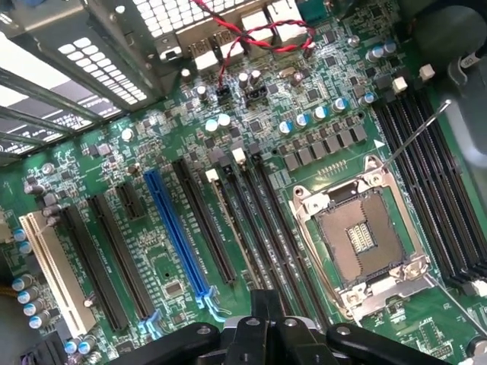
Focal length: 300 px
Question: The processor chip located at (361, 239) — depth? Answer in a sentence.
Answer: From the lens, the processor chip located at (361, 239) is about 214 mm away.

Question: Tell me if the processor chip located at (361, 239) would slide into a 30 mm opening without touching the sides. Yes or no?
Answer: no

